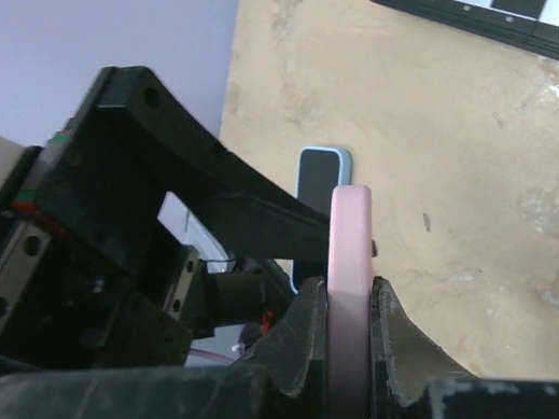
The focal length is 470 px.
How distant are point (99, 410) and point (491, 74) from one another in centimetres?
31.1

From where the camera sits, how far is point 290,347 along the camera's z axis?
0.089 meters

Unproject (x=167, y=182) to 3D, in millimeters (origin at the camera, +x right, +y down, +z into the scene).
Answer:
(-42, -10, 192)

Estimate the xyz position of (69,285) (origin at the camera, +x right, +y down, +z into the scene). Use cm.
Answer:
(-6.7, 2.5, 16.4)

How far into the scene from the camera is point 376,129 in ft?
1.278

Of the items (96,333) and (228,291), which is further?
(228,291)

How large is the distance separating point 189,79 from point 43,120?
19.6 centimetres

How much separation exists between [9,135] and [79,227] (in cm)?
57.4

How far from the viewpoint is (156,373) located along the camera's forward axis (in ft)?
0.117

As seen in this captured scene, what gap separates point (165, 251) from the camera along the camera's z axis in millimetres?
224

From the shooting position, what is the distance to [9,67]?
0.627 meters

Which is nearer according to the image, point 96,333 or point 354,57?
point 96,333

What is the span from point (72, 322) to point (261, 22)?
0.502 m

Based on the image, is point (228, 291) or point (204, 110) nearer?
point (228, 291)

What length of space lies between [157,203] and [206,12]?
0.570m

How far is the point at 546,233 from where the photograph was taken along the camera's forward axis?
25.1 cm

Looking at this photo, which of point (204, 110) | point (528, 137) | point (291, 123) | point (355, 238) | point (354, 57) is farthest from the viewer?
point (204, 110)

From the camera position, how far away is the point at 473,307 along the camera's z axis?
298mm

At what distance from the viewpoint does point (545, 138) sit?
25.2 cm

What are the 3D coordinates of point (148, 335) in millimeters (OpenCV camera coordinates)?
(-50, 49, 188)

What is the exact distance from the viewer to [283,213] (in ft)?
0.630

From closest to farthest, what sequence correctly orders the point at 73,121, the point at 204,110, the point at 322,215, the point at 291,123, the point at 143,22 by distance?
the point at 73,121 → the point at 322,215 → the point at 291,123 → the point at 143,22 → the point at 204,110

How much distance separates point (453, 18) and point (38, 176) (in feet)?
0.844
